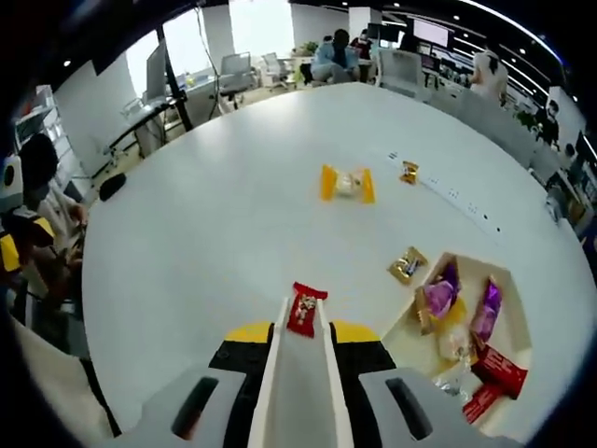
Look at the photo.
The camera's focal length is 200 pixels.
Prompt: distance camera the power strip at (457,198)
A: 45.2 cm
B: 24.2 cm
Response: B

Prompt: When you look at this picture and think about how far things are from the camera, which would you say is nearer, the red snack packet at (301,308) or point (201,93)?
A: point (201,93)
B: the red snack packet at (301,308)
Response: B

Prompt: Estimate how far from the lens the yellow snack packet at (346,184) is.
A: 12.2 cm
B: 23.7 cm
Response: B

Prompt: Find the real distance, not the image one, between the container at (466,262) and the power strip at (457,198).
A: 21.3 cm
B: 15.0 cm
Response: B

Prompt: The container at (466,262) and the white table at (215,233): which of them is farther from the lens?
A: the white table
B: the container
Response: A

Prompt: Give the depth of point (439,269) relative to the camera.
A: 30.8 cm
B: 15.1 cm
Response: B

